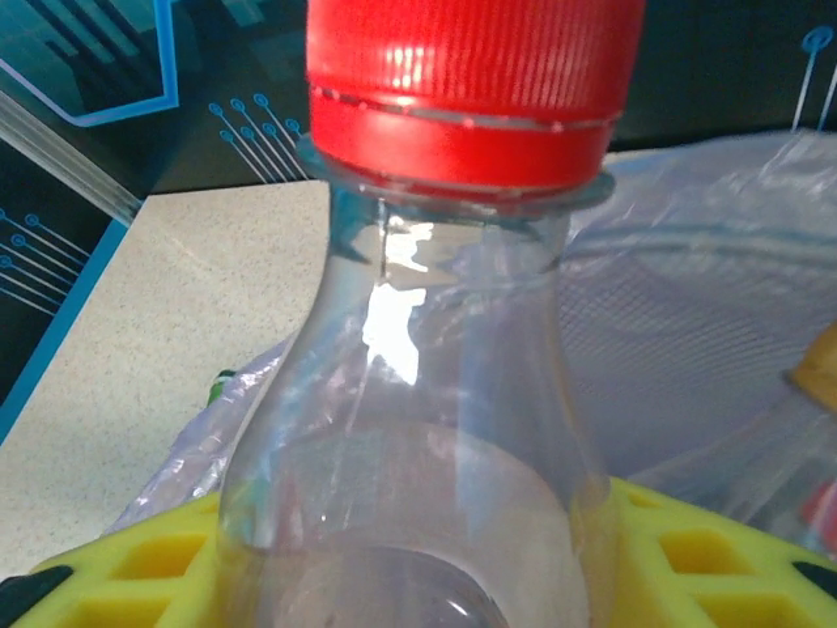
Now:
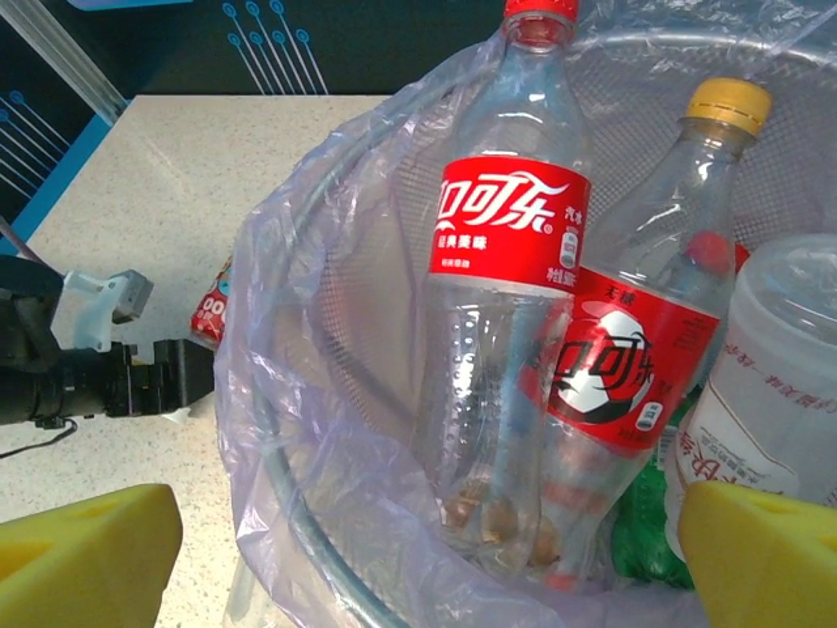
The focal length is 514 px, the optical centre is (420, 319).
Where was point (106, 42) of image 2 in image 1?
[110, 152]
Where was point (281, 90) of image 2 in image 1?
[282, 178]
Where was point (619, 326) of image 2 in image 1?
out of view
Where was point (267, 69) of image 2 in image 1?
[264, 160]
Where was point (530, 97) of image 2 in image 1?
hidden
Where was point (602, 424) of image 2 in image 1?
out of view
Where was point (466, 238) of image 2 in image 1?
out of view
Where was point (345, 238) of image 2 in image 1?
hidden
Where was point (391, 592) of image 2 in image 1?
out of view
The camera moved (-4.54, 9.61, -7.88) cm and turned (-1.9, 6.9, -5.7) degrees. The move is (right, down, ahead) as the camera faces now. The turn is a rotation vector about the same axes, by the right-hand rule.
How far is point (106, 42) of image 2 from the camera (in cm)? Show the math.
Same point in image 1: (110, 152)
Lens distortion: small
Without the rotation = (110, 152) rotated by (1.9, -6.9, 5.7) degrees = (35, 81)
Parallax in x = 35 - 106 = -71 px
Pixels from centre = 35 - 420 = -385 px
Depth = (focal length × move right - pixels from centre × move ahead) / parallax = (514 × (-4.54) - (-385) × (-7.88)) / (-71) = (-2333.56 - 3033.8) / (-71) = -5367.36 / (-71) = 75.6 cm
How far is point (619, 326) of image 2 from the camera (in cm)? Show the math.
Same point in image 1: out of view, so can't triangulate
Depth ≈ 20.7 cm
